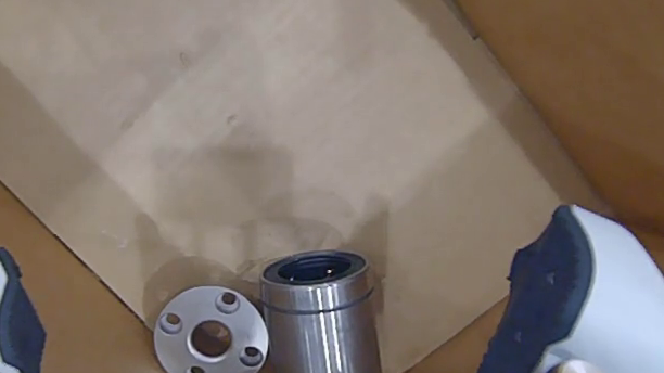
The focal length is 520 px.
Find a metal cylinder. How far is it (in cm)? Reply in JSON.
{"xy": [320, 298], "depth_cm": 21.7}
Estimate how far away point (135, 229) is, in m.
0.26
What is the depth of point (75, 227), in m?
0.26
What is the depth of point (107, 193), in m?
0.26
